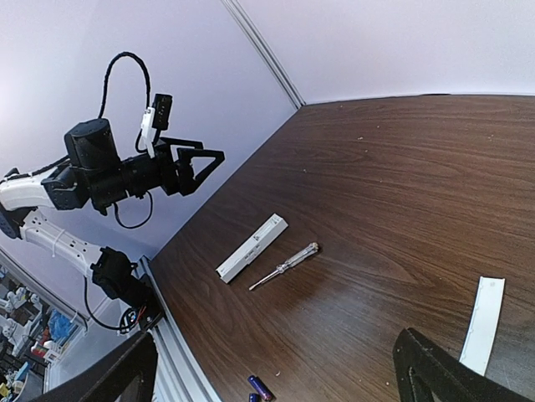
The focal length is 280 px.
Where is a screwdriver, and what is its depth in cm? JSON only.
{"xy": [284, 265], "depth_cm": 43.2}
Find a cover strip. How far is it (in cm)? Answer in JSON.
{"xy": [483, 323], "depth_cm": 20.9}
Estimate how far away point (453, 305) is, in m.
0.246
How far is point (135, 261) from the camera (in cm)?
75.7
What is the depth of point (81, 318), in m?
0.661
